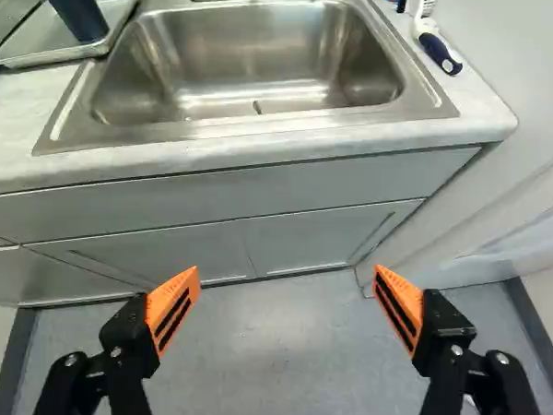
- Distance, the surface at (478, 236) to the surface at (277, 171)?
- 41.4 cm
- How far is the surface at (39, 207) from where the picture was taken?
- 36.1 cm
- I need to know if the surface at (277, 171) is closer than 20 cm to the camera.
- Nope
